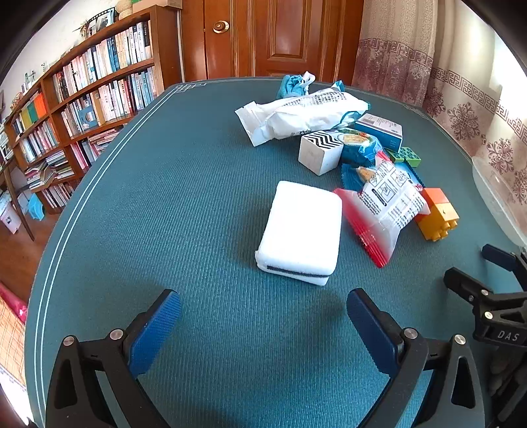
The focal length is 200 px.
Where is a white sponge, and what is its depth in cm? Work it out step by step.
Location: (299, 246)
Edges: (267, 223), (338, 242)
Size in pixels = √((338 - 267)² + (242 - 223)²) = 73 px
Physical size ≈ 4.3 cm
Distance from the camera = focal length · physical size / size in pixels = 200 · 4.3 / 73 = 11.8 cm
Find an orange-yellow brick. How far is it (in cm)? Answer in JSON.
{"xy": [440, 219], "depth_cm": 12.8}
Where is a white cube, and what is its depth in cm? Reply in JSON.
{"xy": [321, 150], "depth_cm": 16.4}
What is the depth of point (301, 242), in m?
0.110
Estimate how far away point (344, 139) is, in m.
0.175
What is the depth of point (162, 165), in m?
0.194
